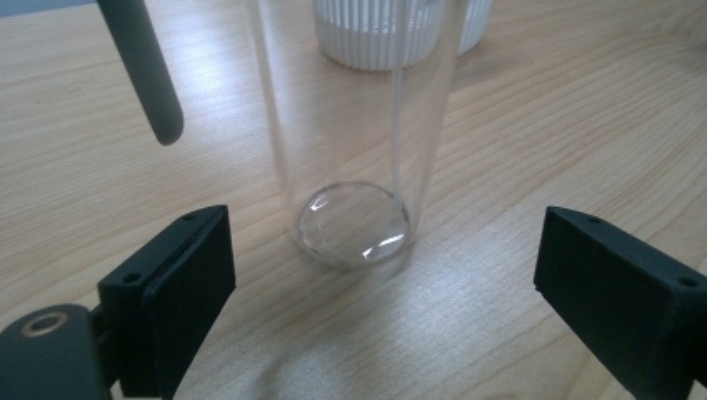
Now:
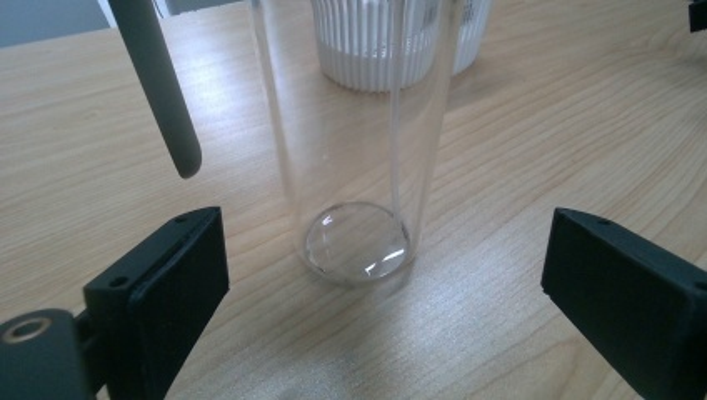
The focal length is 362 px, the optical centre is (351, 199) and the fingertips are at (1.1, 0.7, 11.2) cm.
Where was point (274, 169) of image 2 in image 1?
[267, 147]
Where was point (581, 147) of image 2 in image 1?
[591, 130]
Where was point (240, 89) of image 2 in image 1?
[234, 65]
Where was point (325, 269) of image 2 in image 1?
[320, 250]
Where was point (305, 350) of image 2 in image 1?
[296, 336]
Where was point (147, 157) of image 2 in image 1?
[133, 133]
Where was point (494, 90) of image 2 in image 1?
[500, 71]
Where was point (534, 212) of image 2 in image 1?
[542, 195]
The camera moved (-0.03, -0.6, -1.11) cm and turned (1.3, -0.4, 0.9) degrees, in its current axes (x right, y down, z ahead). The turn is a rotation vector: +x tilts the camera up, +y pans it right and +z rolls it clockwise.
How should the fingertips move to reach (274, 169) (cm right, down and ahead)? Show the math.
Same point in image 1: (267, 147)
Lens distortion: small
Without the rotation = (267, 147) rotated by (-1.3, 0.4, -0.9) degrees = (269, 157)
Disparity in y = 157 - 169 = -12 px
Pixels from centre = 157 - 199 = -42 px
Depth = (focal length * move down - pixels from centre * move ahead) / disparity = (362 * (-0.6) - (-42) * (-1.11)) / (-12) = (-217.2 - 46.62) / (-12) = -263.82 / (-12) = 22.0 cm
Right of the camera = (x - centre x) * depth / focal length = (274 - 351) * 22.0 / 362 = -4.7 cm
Down from the camera = (y - centre y) * depth / focal length = (169 - 199) * 22.0 / 362 = -1.8 cm
Offset = (right, down, depth) - fingertips = (-4.7, -1.8, 22.0) - (1.1, 0.7, 11.2) = (-5.8, -2.5, 10.8) cm
Between the fingers? no
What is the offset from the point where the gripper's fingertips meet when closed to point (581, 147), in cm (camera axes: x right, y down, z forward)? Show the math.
Same point in image 1: (591, 130)
Lens distortion: small
Without the rotation = (591, 130) rotated by (-1.3, 0.4, -0.9) degrees = (593, 134)
Disparity in y = 134 - 147 = -13 px
Pixels from centre = 134 - 199 = -65 px
Depth = (focal length * move down - pixels from centre * move ahead) / disparity = (362 * (-0.6) - (-65) * (-1.11)) / (-13) = (-217.2 - 72.15) / (-13) = -289.35 / (-13) = 22.3 cm
Right of the camera = (x - centre x) * depth / focal length = (581 - 351) * 22.3 / 362 = 14.2 cm
Down from the camera = (y - centre y) * depth / focal length = (147 - 199) * 22.3 / 362 = -3.2 cm
Offset = (right, down, depth) - fingertips = (14.2, -3.2, 22.3) - (1.1, 0.7, 11.2) = (13.1, -3.9, 11.1) cm
Between the fingers? no
